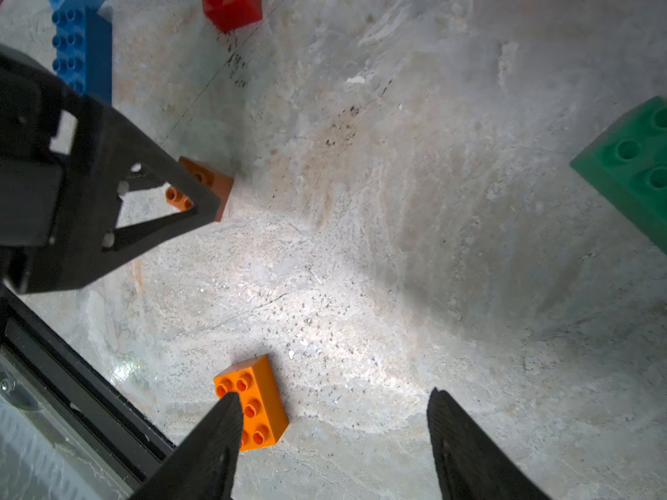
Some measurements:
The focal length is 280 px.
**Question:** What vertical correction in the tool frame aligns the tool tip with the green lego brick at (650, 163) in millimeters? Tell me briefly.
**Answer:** Offset is 64 millimeters up.

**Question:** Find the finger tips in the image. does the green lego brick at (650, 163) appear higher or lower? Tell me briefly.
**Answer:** The green lego brick at (650, 163) is higher in the image.

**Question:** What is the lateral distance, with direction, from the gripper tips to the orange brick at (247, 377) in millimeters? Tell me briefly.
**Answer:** 51 millimeters to the left, roughly.

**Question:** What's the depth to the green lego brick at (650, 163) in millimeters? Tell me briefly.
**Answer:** Roughly 119 millimeters from the viewpoint.

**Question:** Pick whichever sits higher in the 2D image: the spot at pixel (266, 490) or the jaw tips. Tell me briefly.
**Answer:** The jaw tips are higher in the 2D image.

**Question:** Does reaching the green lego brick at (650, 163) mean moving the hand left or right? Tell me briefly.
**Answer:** Right for the green lego brick at (650, 163).

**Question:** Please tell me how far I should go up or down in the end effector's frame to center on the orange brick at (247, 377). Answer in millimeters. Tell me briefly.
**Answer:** It's 61 millimeters down in the gripper's frame.

